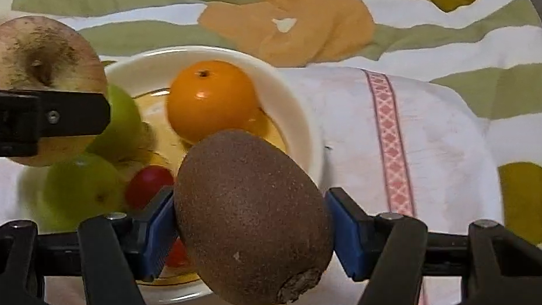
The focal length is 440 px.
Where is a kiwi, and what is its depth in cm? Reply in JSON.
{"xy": [254, 227], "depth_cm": 11.2}
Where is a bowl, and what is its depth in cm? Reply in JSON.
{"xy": [150, 72], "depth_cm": 33.6}
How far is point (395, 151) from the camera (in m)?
0.286
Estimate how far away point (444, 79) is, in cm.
54.8
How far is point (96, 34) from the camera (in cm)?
71.9
